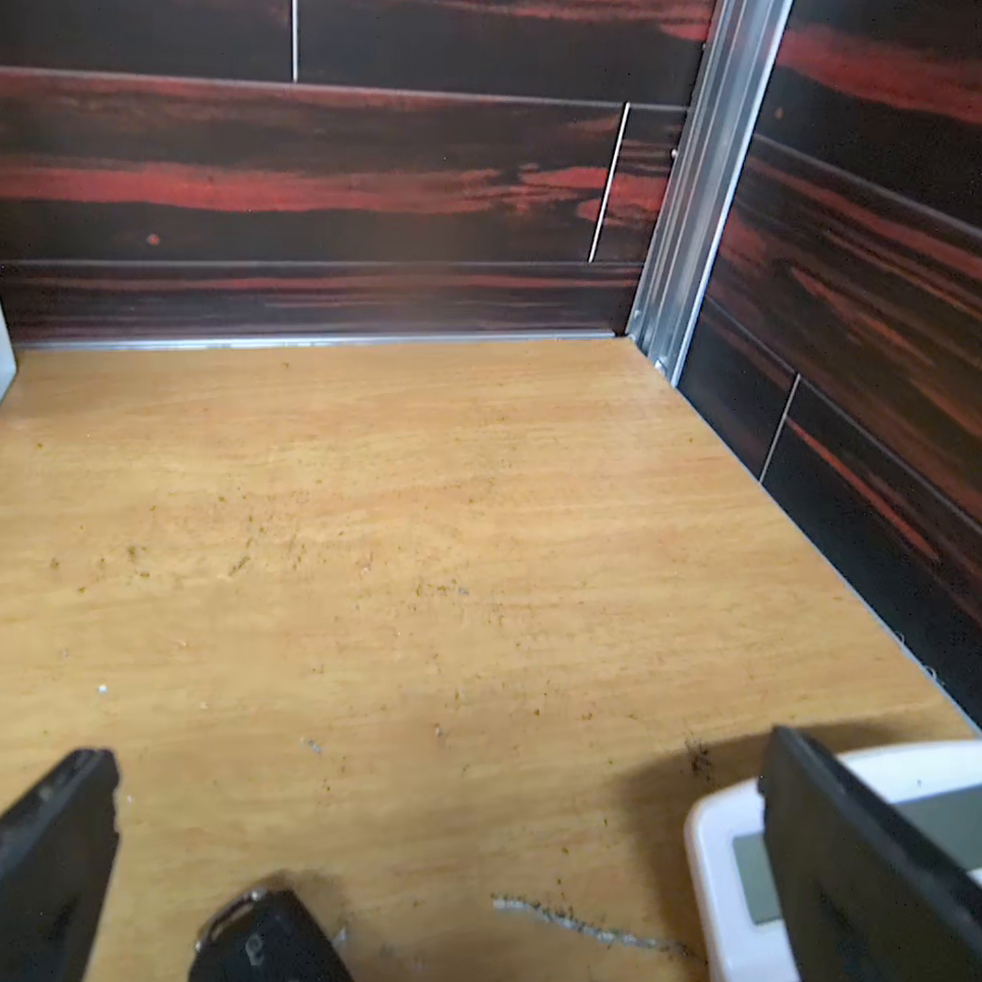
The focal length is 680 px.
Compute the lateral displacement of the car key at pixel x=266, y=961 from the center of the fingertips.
Left: 1.6 inches.
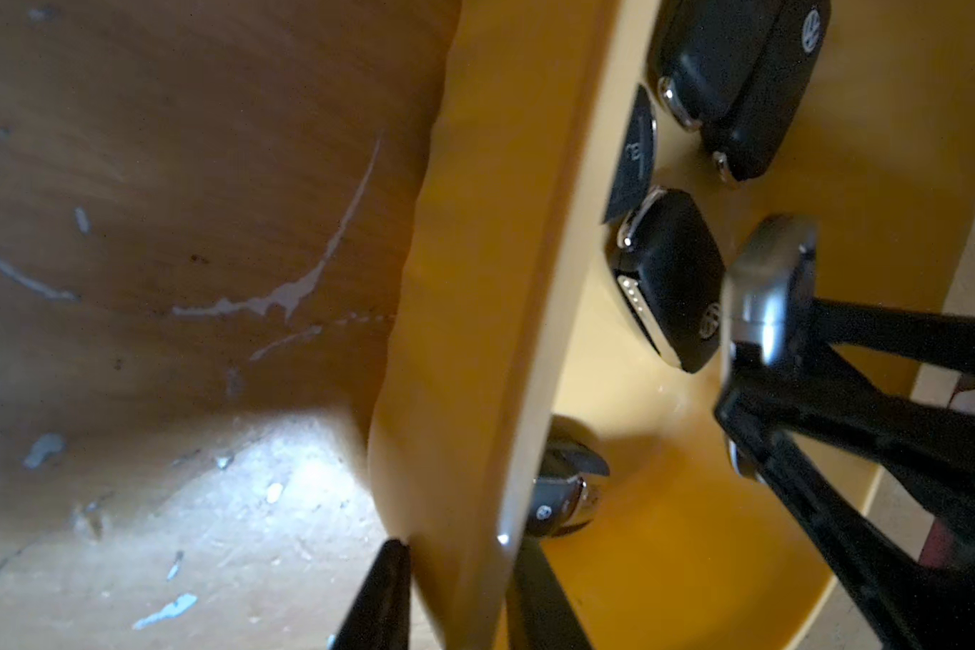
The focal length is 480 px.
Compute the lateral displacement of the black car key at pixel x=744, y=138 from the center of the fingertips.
Right: 3.6 inches.
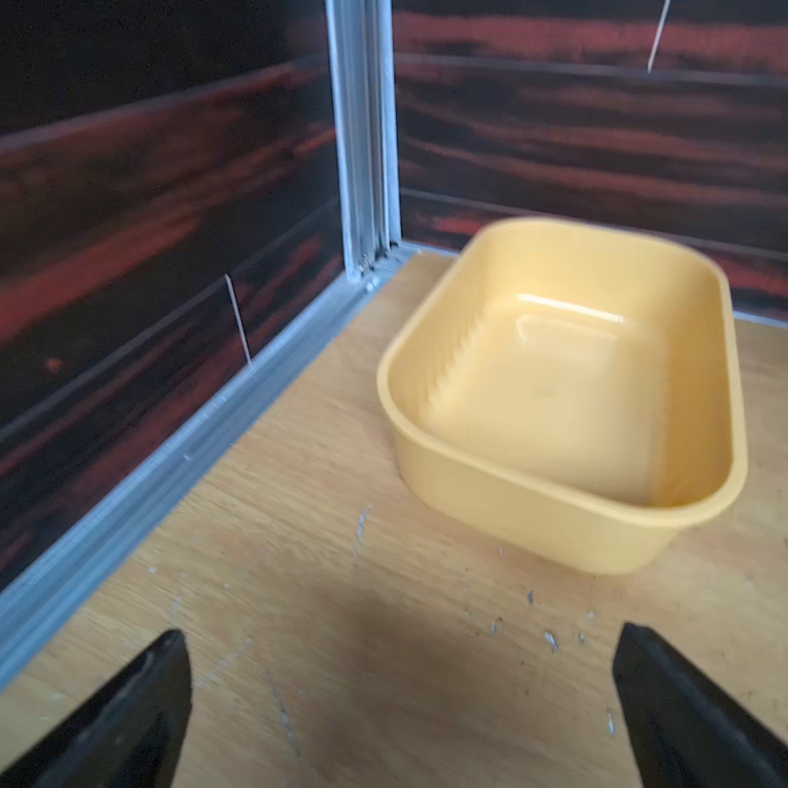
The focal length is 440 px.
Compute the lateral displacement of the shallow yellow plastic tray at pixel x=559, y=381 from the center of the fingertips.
Right: 4.6 inches.
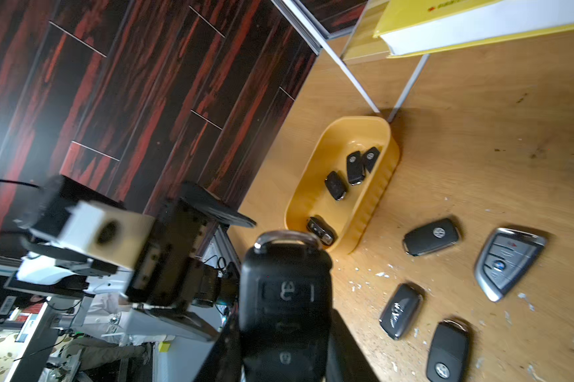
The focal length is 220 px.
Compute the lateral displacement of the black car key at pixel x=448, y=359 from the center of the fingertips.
Right: 7.5 inches.
